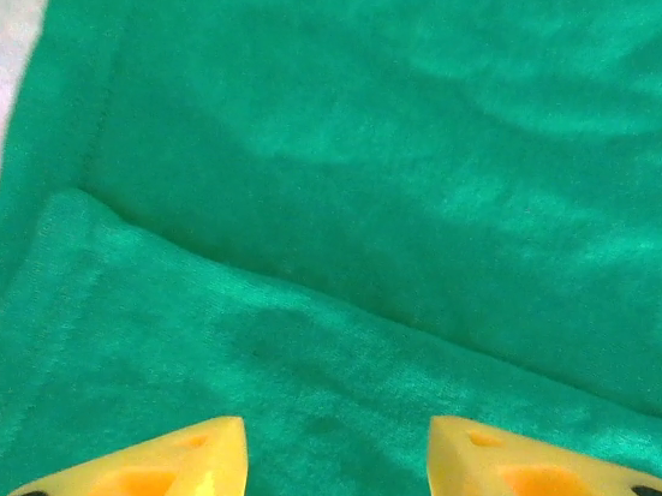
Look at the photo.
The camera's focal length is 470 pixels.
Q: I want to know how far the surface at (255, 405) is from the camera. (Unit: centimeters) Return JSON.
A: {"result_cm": 11.8}
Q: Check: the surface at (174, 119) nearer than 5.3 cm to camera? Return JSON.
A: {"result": false}
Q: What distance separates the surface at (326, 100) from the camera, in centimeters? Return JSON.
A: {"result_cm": 12.2}
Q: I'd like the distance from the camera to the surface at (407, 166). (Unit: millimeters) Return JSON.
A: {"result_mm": 122}
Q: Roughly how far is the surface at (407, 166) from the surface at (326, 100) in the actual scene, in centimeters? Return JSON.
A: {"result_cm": 2.7}
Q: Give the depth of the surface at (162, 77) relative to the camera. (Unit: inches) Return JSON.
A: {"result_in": 4.8}
